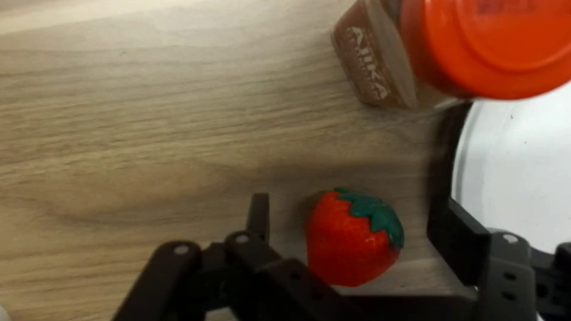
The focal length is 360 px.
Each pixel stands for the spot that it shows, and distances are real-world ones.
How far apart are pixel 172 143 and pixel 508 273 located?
0.510 feet

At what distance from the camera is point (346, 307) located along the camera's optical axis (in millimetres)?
81

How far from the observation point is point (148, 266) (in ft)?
0.340

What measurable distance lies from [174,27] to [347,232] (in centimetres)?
12.9

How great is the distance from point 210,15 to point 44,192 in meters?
0.129

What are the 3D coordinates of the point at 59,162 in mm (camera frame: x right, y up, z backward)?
(-119, -1, -190)

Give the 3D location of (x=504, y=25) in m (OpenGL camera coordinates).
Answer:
(0.046, 0.028, -0.077)

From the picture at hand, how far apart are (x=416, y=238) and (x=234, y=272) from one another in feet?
0.413

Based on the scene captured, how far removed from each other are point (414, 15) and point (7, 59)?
0.195 meters

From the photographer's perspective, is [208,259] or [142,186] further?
[142,186]

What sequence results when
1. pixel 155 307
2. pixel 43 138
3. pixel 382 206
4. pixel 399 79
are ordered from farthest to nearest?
pixel 43 138 → pixel 382 206 → pixel 399 79 → pixel 155 307

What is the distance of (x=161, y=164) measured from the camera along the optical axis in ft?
0.628

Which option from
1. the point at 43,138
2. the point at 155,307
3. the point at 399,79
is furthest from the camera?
the point at 43,138

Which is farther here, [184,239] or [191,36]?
[184,239]

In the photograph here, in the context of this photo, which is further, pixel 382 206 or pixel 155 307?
pixel 382 206

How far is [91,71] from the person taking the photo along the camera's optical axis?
7.15 inches

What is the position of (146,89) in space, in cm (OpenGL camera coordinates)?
(-7.1, 3.6, -18.4)

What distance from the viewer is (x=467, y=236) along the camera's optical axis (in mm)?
130

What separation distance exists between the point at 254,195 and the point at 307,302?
0.074m

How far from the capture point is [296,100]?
0.186 meters

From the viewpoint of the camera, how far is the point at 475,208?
17.9cm

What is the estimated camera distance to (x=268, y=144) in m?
0.190

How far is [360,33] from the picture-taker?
12.6 centimetres
